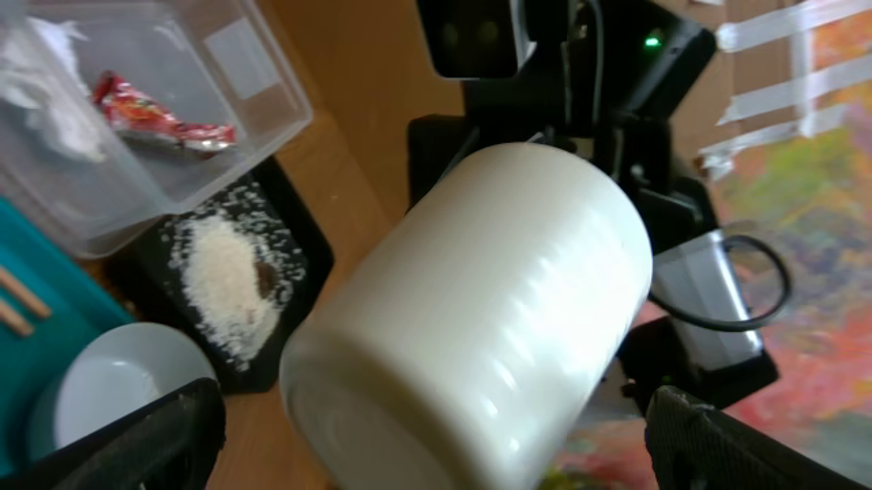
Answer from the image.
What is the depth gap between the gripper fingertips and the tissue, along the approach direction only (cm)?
about 25.1 cm

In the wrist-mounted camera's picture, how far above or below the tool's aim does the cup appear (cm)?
1.8 cm up

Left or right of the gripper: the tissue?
left

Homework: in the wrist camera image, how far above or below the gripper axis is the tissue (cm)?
4.9 cm up

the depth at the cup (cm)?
about 9.9 cm

